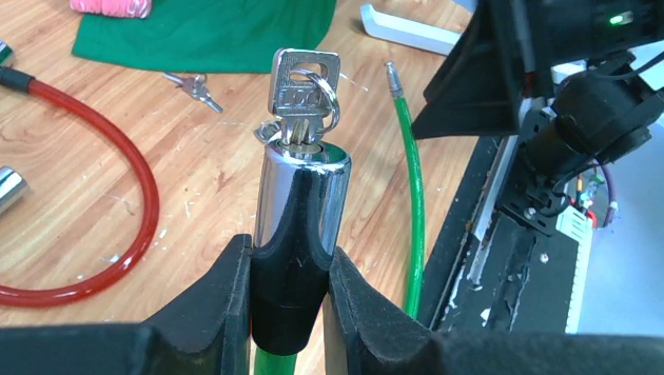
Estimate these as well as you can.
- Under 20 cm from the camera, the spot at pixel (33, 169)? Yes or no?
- No.
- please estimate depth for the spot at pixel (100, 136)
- 39.2 cm.
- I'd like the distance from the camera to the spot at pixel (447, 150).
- 54.2 cm.
